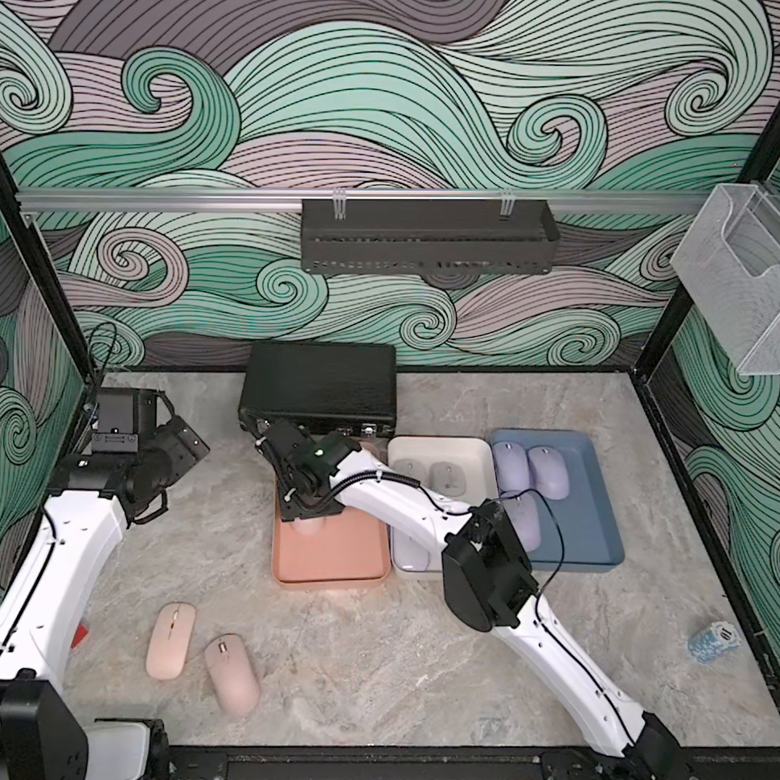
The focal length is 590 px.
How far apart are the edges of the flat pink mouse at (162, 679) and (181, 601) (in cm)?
10.9
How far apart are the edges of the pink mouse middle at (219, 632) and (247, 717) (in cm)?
11.9
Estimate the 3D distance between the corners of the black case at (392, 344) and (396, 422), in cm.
20.9
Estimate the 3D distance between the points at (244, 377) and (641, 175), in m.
0.781
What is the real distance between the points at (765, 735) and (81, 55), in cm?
132.7
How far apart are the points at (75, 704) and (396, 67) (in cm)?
100.8
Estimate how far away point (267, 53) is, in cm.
82.5
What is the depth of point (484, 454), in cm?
106.4
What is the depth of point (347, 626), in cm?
88.9
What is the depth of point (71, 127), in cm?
90.6
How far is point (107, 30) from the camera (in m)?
0.803
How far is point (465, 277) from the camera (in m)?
1.121
